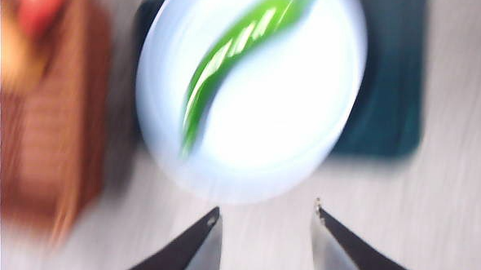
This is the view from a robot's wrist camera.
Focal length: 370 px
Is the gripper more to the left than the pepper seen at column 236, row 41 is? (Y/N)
N
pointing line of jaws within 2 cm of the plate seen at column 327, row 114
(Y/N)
N
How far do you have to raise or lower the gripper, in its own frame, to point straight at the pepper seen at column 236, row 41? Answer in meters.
0.044 up
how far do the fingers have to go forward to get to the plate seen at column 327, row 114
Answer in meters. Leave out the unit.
0.157
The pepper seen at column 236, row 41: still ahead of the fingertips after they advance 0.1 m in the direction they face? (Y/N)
Y
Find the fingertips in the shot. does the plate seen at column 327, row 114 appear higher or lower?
higher
